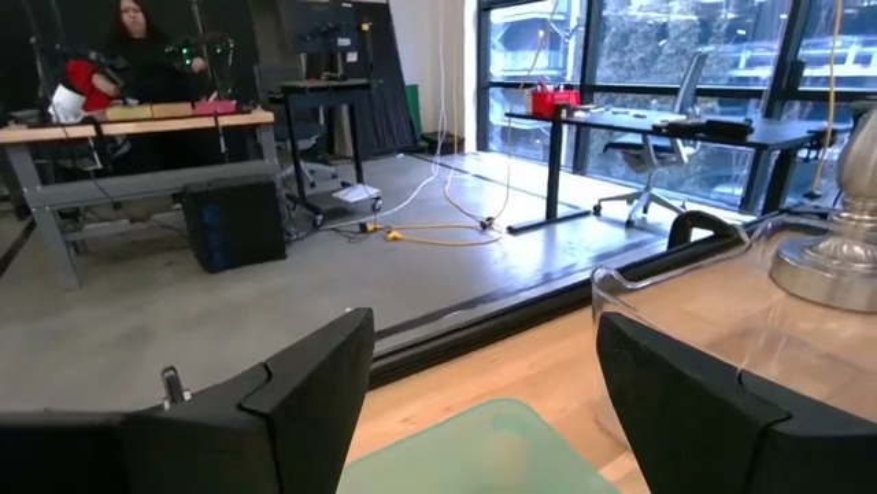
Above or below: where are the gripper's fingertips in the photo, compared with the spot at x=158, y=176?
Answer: Below
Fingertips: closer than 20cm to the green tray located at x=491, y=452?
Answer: Yes
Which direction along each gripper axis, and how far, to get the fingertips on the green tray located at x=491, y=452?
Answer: 1.4cm right; 11.5cm down; 7.8cm forward
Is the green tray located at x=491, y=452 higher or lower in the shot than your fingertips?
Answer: Lower
